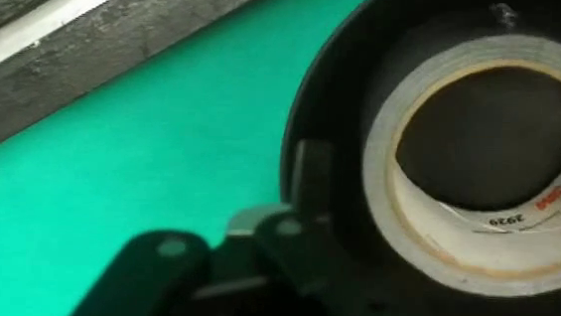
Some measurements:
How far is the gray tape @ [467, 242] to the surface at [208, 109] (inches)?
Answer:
Approximately 4.5 in.
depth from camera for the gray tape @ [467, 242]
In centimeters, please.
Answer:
Approximately 28.0 cm.
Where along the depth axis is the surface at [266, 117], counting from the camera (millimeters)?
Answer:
Approximately 296 mm.
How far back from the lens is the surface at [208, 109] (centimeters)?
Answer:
Approximately 29.8 cm.
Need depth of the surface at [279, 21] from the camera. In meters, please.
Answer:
Approximately 0.282 m.
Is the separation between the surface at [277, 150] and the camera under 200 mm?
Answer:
No.
